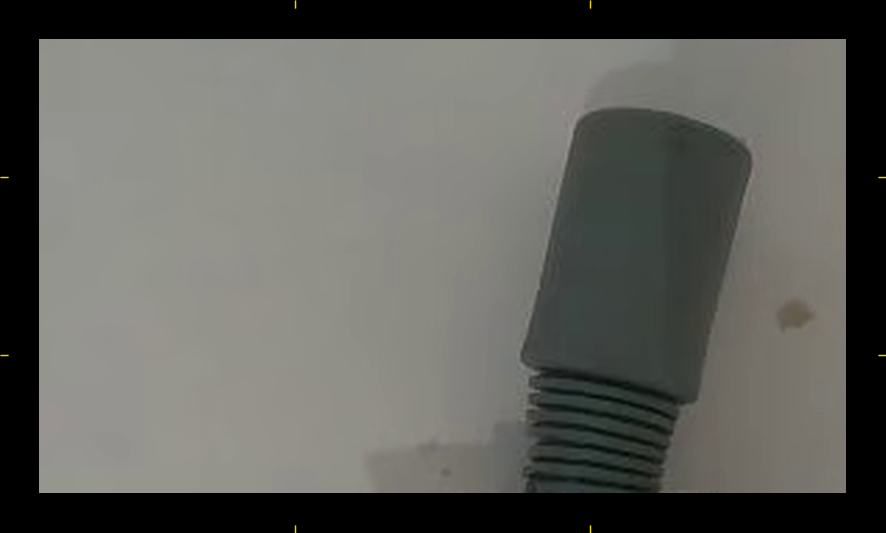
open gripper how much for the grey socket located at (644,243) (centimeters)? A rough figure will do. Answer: about 3 cm
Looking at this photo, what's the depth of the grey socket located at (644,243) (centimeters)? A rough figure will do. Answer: about 17 cm
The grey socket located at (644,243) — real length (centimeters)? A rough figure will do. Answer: about 4 cm
